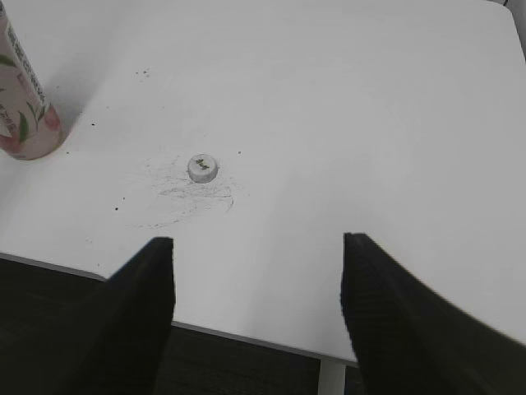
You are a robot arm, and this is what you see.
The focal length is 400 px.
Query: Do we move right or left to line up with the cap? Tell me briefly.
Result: left
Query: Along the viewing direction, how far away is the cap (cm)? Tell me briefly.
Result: It's about 41.6 cm away.
